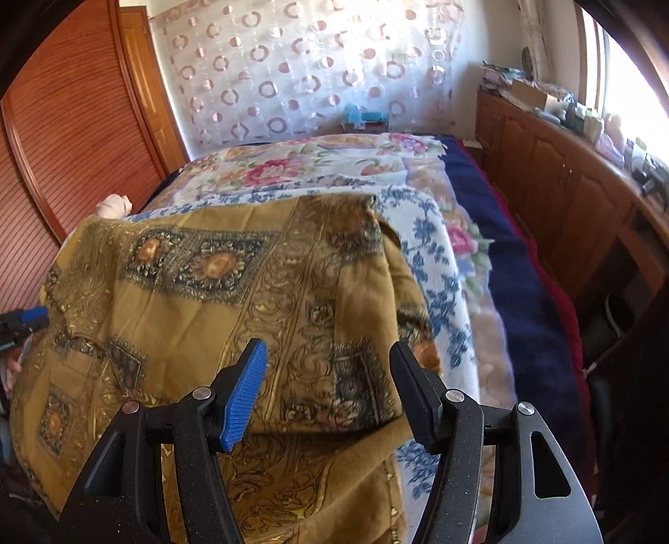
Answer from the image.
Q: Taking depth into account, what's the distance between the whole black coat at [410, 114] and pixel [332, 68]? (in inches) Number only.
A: whole black coat not visible
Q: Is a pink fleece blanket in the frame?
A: no
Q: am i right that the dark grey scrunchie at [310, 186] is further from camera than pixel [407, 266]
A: not in frame
Q: At which pixel can you see the dark blue cover, and how far away, in inches?
A: [523, 272], 19.6 inches
Q: Order pixel [337, 424] and pixel [169, 301] by distance to the camera: which is closest?
A: pixel [337, 424]
Q: Find a floral blanket and give the pixel.
A: [439, 260]
